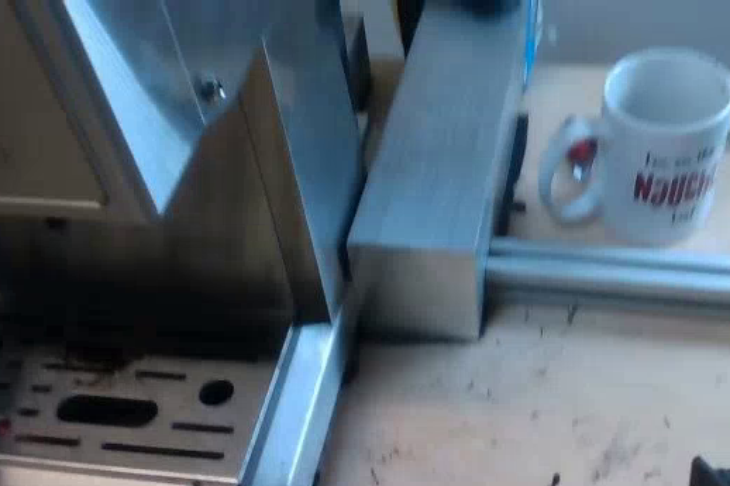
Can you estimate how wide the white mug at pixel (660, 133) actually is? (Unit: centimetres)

10.1

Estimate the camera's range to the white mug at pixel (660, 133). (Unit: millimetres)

522

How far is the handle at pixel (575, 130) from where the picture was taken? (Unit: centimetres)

54.2

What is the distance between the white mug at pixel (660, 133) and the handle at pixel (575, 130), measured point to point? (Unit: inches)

2.1

